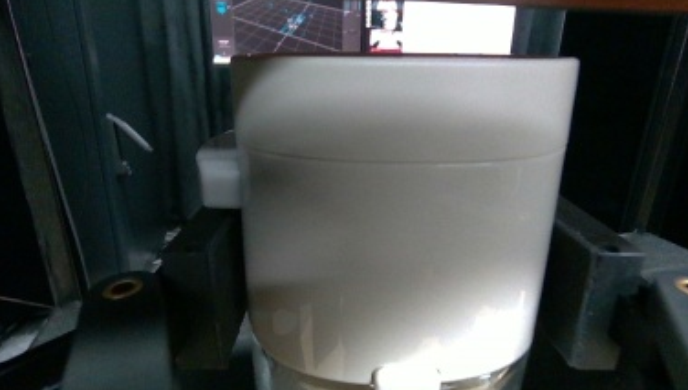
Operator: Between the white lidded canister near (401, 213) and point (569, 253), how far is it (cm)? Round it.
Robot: 4
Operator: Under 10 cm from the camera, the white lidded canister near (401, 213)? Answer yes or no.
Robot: Yes.
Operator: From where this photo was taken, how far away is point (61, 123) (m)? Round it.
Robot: 0.94
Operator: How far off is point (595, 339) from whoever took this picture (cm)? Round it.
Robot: 7
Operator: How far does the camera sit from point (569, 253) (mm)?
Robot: 76
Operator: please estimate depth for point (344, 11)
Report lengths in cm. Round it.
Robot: 155
